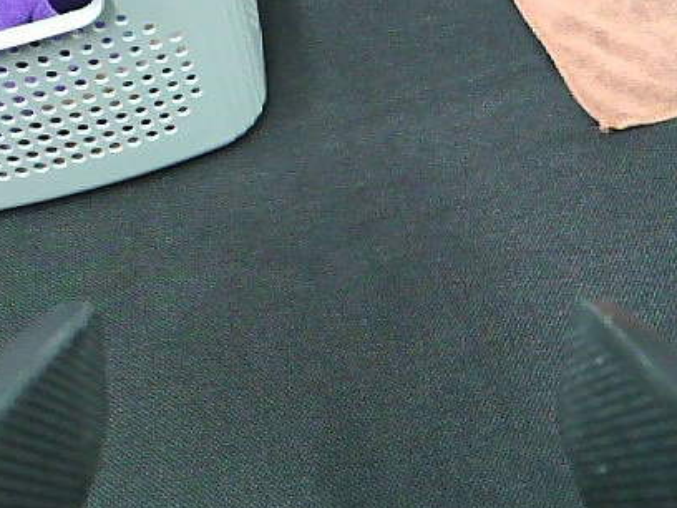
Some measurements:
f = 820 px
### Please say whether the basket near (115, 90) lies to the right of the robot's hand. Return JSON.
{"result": false}

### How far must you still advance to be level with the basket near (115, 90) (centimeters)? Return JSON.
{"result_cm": 29.6}

